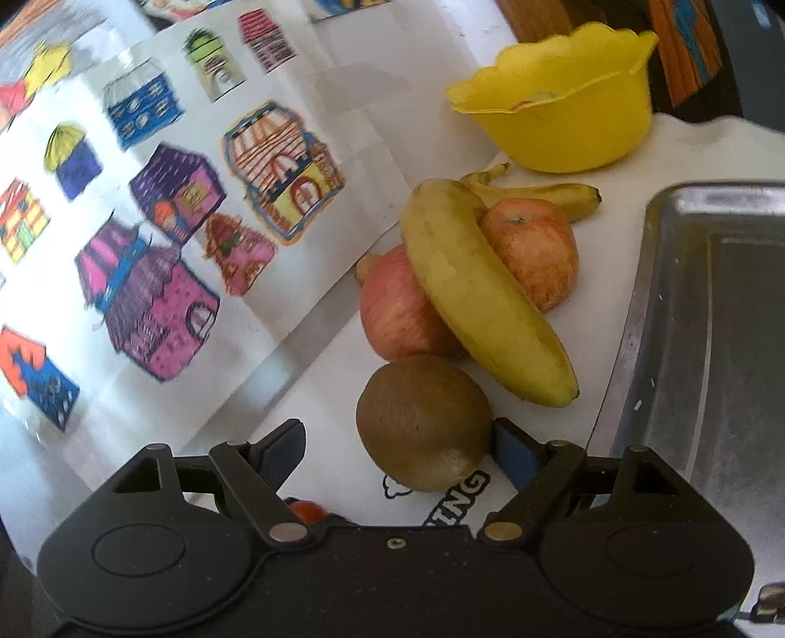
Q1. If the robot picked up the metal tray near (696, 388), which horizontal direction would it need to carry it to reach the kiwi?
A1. left

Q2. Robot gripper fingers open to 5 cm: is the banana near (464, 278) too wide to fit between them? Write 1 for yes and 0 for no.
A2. 0

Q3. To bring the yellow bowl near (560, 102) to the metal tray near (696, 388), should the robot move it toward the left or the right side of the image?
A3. right

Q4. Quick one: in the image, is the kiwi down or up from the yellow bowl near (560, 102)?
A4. down

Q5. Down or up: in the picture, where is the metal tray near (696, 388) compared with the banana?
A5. down

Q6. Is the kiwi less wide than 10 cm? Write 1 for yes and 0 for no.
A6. 1

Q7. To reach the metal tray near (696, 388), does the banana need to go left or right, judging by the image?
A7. right

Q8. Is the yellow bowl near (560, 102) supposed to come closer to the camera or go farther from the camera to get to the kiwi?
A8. closer

